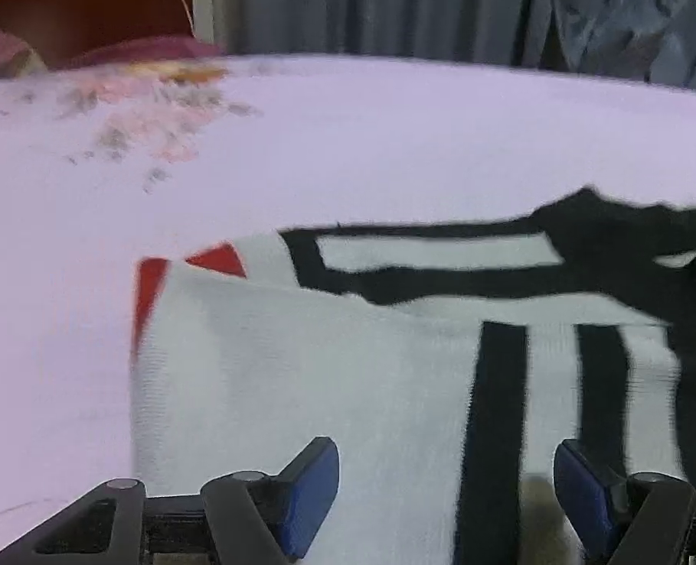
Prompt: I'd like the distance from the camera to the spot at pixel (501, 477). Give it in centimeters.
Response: ~15.9 cm.

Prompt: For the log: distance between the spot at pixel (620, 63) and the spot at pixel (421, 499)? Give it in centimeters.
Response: ~146.5 cm.

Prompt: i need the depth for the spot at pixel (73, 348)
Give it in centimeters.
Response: ~21.6 cm.

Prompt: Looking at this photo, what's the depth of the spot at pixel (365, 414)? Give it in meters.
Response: ~0.183 m.

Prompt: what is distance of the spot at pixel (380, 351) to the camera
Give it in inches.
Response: ~8.1 in.

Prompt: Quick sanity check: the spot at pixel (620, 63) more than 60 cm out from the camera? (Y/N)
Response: Y.

